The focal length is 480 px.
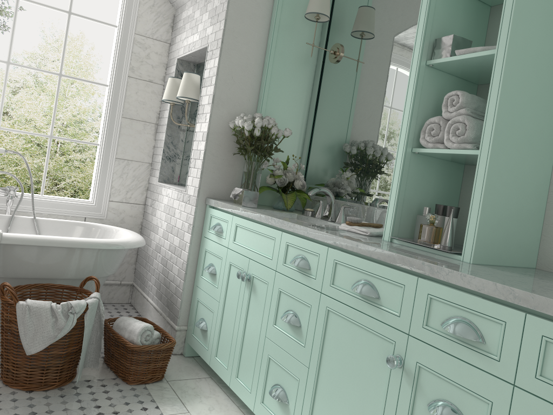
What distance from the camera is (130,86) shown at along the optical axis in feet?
14.0

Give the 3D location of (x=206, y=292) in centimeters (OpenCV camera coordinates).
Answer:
(-48, 71, 323)

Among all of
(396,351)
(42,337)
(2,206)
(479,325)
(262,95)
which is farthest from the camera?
(2,206)

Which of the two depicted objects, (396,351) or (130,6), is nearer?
(396,351)

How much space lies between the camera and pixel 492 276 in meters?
1.58

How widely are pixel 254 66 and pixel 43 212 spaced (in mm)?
2144

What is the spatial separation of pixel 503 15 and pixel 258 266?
1.69 m

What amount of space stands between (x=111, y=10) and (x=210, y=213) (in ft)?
23.1

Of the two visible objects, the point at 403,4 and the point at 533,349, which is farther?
the point at 403,4

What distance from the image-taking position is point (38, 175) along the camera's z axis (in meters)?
8.53

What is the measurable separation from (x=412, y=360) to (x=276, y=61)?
8.06 ft

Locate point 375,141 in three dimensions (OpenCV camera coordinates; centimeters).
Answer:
(63, -29, 306)

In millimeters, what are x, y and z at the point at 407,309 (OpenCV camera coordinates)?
(478, 445, 1738)

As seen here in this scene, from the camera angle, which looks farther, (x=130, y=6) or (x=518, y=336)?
(x=130, y=6)

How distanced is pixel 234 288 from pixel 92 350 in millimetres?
946

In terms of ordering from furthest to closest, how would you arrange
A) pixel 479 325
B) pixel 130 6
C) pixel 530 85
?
pixel 130 6
pixel 530 85
pixel 479 325

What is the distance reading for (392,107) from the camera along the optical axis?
296 centimetres

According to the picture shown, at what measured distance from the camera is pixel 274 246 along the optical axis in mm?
2566

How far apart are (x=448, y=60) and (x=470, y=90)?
1.23 ft

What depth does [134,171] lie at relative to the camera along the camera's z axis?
4.34 m

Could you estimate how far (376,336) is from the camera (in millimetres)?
1863

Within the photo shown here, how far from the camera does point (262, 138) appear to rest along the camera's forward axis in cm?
325

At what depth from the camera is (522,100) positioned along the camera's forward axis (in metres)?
1.93
